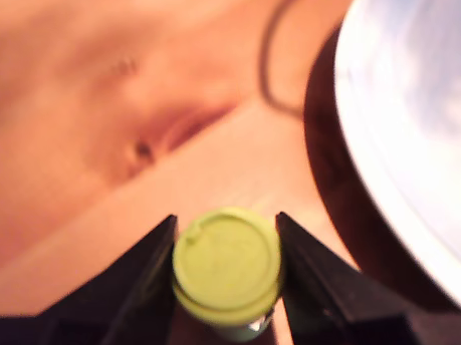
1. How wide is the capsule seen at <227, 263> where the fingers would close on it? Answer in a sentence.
The span of the capsule seen at <227, 263> from edge to edge is 1 in.
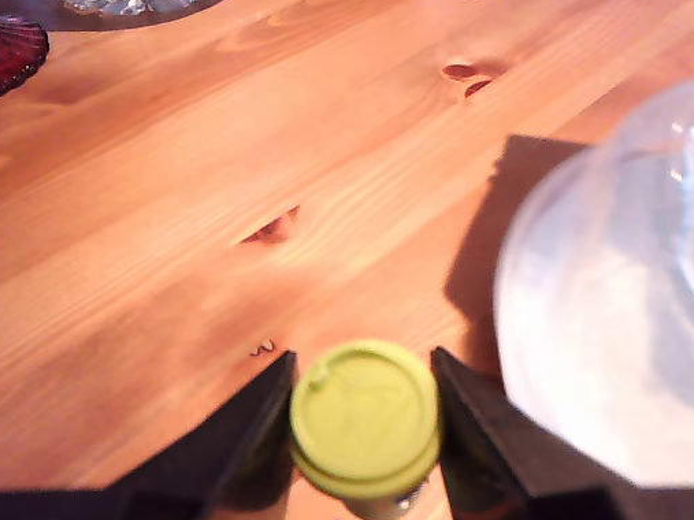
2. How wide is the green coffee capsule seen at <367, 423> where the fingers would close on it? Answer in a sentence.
The span of the green coffee capsule seen at <367, 423> from edge to edge is 1 in.
